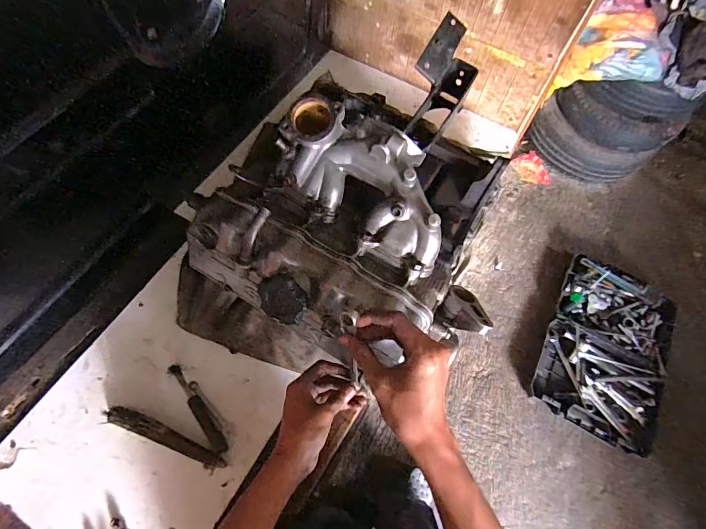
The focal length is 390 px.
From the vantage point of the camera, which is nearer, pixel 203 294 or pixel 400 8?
pixel 203 294

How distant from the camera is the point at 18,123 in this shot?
48.0 centimetres

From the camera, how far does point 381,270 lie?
1.587ft

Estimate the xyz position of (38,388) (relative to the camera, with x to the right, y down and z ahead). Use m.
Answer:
(-0.528, 0.209, 0.654)

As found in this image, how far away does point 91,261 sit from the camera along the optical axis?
2.241 ft

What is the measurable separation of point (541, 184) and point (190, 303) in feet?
5.155

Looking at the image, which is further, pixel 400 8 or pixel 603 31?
pixel 603 31

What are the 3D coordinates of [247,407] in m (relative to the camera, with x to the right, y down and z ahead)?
(-0.177, 0.242, 0.657)

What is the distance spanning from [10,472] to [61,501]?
9.8 cm

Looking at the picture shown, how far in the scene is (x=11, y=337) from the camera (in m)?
0.619

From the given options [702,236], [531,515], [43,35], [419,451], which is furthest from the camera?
[702,236]

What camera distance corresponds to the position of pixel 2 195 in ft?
1.647

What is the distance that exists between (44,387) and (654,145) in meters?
2.031

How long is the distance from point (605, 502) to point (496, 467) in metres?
0.338

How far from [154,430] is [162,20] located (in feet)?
2.061

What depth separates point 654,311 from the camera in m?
1.431

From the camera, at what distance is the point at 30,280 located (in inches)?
23.70

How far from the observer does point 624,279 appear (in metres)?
1.453

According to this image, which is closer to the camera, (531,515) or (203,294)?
(203,294)

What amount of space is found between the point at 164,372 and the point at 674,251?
6.336 feet

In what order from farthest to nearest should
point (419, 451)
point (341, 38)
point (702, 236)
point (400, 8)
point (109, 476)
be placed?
point (702, 236)
point (341, 38)
point (400, 8)
point (109, 476)
point (419, 451)

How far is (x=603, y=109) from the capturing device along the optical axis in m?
1.477

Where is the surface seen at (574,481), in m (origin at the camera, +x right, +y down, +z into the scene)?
(0.695, 0.682, 1.221)
